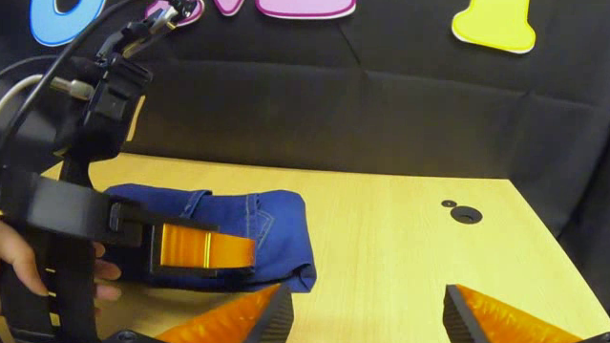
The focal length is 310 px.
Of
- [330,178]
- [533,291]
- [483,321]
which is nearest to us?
[483,321]

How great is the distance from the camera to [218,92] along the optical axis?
0.521 m

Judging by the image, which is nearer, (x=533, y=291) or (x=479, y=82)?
(x=533, y=291)

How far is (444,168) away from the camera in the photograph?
52.5 cm

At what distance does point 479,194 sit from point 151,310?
1.753 ft

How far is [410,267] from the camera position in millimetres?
343

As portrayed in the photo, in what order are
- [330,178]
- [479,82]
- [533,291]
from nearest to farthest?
[533,291] → [479,82] → [330,178]

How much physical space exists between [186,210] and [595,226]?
2.497 feet

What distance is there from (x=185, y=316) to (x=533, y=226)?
1.632ft

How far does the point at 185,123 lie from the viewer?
1.928 feet

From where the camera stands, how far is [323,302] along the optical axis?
0.306m

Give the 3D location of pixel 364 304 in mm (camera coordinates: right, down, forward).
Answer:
(58, 164, 298)

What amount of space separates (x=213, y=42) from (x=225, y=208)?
0.305 m

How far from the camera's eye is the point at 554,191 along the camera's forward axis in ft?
1.619

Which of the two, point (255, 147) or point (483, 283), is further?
point (255, 147)

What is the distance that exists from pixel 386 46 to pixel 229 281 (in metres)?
0.414

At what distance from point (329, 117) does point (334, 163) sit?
0.112 metres

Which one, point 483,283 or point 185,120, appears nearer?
point 483,283

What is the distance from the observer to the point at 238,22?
0.426 m

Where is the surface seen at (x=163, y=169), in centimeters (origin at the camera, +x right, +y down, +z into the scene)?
(-32.7, -0.1, 65.1)

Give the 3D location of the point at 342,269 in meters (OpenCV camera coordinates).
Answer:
(0.041, 0.136, 0.353)

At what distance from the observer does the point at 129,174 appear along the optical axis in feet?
2.104

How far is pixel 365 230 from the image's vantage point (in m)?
0.424
